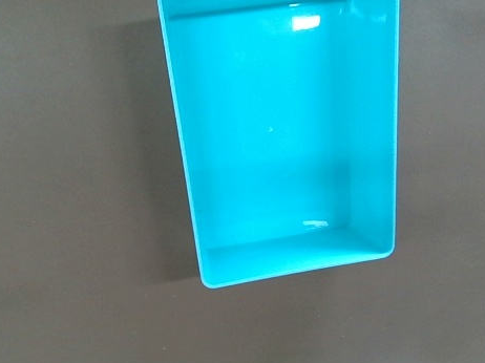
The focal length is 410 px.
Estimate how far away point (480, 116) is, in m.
0.562
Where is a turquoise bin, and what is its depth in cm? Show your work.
Location: (282, 69)
Endpoints: (178, 135), (396, 135)
Apparent size = 396 - 178 = 218 px
True size ≈ 25.9 cm
Distance from the camera = focal length · true size / apparent size = 410 · 25.9 / 218 = 48.7 cm
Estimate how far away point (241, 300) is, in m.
0.608
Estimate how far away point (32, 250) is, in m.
0.543
